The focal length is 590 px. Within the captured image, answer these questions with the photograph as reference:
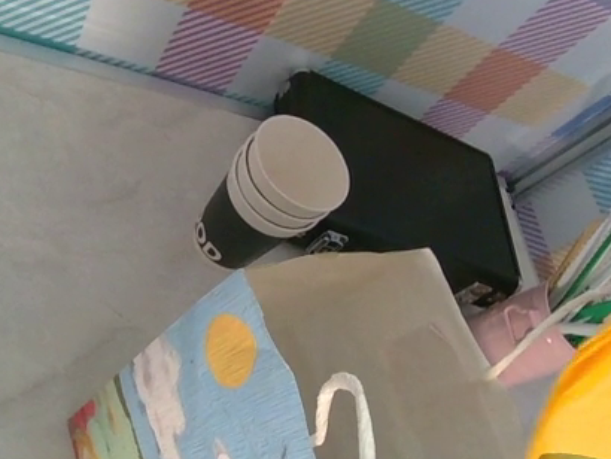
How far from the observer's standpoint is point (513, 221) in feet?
2.978

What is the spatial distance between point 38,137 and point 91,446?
28.2cm

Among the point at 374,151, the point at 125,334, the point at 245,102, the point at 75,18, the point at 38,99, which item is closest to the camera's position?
the point at 125,334

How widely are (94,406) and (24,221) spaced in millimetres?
181

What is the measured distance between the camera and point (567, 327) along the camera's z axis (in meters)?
0.595

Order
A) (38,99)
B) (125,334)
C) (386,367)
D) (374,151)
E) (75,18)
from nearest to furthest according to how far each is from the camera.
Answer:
1. (386,367)
2. (125,334)
3. (38,99)
4. (75,18)
5. (374,151)

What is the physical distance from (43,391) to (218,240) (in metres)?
0.191

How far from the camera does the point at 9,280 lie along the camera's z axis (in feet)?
1.408

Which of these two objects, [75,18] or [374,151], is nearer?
[75,18]

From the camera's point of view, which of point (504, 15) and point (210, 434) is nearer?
point (210, 434)

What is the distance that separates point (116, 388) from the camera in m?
0.327

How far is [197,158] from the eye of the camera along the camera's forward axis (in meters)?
0.600

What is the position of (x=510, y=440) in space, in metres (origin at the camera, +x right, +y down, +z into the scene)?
(0.092, 0.096, 0.273)

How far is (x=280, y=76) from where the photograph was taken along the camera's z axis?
687 millimetres

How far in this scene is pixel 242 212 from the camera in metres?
0.468

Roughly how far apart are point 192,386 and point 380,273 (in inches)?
4.22

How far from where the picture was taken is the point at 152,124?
588 mm

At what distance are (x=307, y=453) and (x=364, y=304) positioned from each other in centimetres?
12.3

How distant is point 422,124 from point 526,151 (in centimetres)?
25.9

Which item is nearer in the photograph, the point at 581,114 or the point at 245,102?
the point at 245,102

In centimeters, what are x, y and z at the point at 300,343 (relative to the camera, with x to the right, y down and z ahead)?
(-0.4, 7.1, 36.6)

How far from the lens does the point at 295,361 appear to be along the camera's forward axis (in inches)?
14.69

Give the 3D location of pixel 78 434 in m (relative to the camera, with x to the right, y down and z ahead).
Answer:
(-0.160, 0.144, 0.388)
